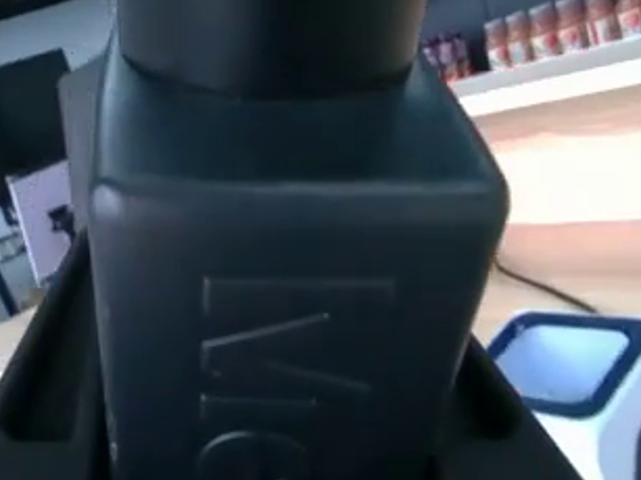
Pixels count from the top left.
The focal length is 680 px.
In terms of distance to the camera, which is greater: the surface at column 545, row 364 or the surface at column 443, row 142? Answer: surface at column 545, row 364
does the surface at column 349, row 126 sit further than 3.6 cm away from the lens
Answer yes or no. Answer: yes
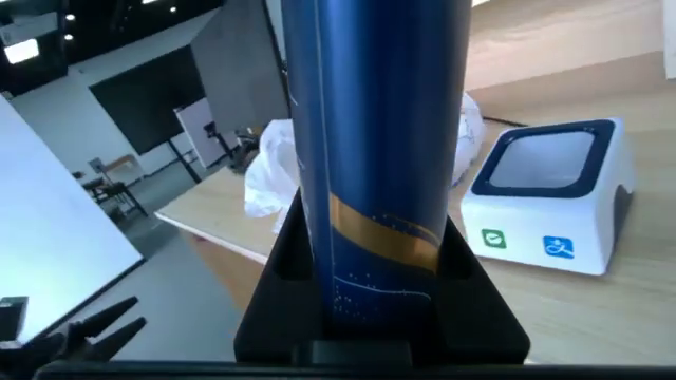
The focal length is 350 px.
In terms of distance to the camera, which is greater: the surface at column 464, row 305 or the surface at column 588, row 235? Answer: surface at column 588, row 235
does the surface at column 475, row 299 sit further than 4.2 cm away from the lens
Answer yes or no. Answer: yes
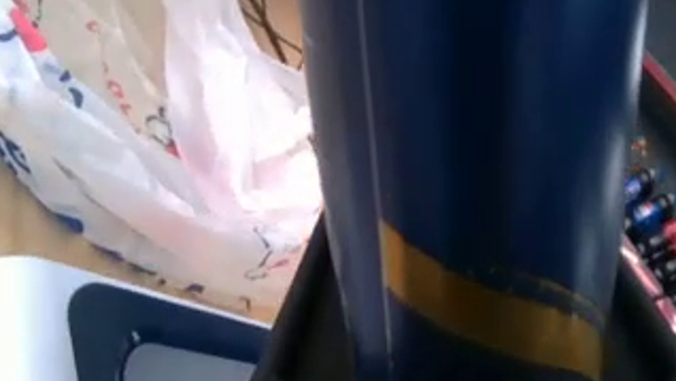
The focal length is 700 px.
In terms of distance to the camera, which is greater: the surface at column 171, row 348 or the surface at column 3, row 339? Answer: surface at column 171, row 348
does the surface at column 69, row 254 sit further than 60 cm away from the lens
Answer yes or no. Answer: no
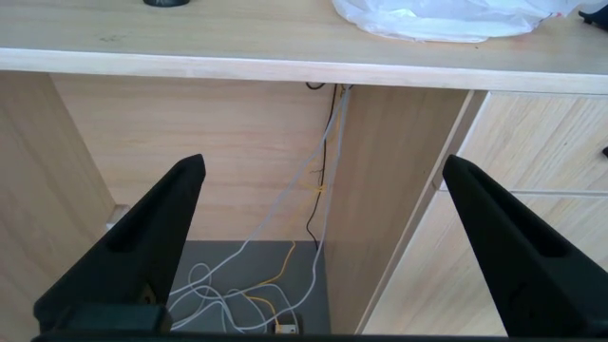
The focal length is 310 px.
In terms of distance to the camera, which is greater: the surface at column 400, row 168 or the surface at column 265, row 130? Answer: surface at column 265, row 130
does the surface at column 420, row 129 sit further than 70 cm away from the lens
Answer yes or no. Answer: no
